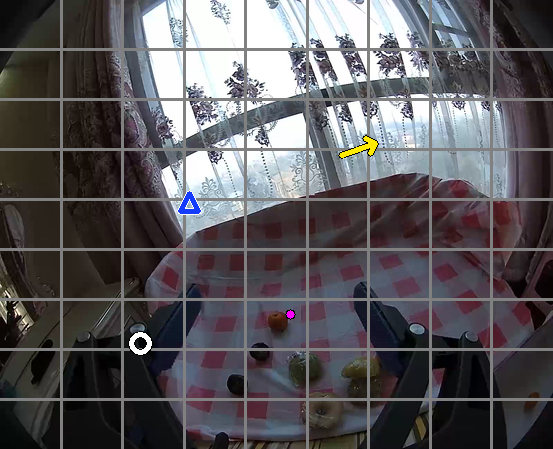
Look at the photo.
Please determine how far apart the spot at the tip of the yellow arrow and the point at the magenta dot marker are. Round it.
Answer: ~63 cm
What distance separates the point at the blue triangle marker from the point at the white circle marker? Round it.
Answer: ~84 cm
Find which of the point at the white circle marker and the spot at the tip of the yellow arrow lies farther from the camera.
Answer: the spot at the tip of the yellow arrow
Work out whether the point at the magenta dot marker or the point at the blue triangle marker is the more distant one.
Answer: the point at the blue triangle marker
